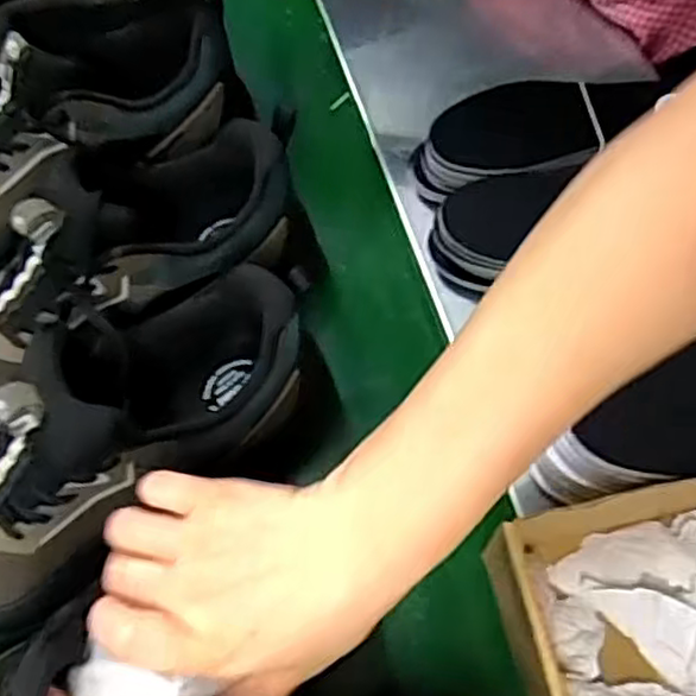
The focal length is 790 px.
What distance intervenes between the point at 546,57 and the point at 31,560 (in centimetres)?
56.1

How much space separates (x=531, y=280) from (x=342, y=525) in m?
0.12

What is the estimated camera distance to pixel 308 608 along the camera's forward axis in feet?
1.07

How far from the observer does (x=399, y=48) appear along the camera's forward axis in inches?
24.95

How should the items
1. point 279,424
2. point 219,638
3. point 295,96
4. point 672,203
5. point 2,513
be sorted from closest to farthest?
1. point 672,203
2. point 219,638
3. point 2,513
4. point 279,424
5. point 295,96

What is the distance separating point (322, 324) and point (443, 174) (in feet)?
0.45

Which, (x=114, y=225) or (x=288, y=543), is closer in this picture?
(x=288, y=543)

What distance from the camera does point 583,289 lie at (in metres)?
0.30

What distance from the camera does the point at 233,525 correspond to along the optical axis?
0.34 m

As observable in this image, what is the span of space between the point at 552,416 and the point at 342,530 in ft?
0.31

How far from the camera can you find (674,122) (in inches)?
12.12

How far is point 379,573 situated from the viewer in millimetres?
322

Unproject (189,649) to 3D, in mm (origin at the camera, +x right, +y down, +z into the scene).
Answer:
(-65, 123, 322)

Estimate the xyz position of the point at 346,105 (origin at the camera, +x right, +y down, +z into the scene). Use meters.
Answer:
(-0.002, -0.206, 0.663)

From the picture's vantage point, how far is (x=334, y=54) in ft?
2.22

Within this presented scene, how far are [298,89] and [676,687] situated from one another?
1.655 ft

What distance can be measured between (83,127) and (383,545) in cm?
36.5

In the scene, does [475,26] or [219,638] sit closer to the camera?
[219,638]

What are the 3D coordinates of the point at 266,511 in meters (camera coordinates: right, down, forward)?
(-0.035, 0.069, 0.334)

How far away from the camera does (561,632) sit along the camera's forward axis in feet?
1.50

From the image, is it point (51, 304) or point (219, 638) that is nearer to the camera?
point (219, 638)

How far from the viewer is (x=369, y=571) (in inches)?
12.68

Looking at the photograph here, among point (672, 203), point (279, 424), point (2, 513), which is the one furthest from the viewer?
point (279, 424)
